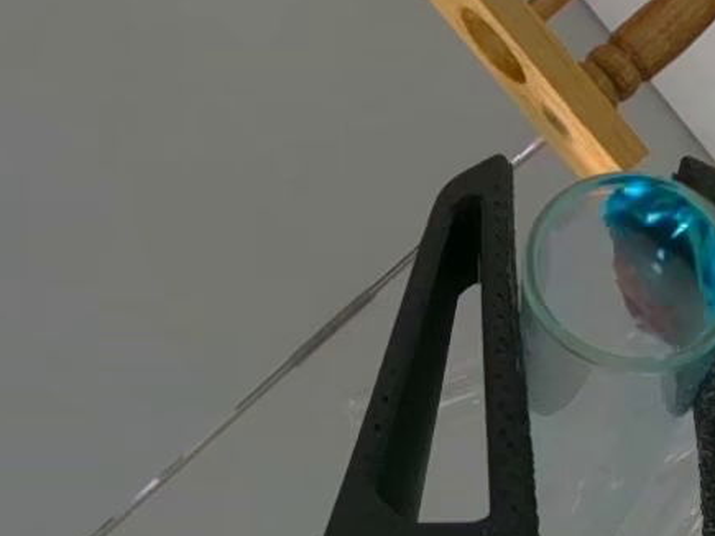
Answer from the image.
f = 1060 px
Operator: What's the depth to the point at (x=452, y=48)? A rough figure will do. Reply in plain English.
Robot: I'd say 450 mm.
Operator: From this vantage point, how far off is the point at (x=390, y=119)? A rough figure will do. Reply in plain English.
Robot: 451 mm.
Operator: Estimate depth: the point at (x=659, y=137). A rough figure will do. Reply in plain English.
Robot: The camera is 454 mm from the point at (x=659, y=137).
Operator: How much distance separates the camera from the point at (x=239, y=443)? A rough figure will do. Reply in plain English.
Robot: Its depth is about 456 mm.
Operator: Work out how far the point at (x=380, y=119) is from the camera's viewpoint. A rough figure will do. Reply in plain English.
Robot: Roughly 450 mm from the viewpoint.
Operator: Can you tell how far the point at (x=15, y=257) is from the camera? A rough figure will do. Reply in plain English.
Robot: The camera is 444 mm from the point at (x=15, y=257).
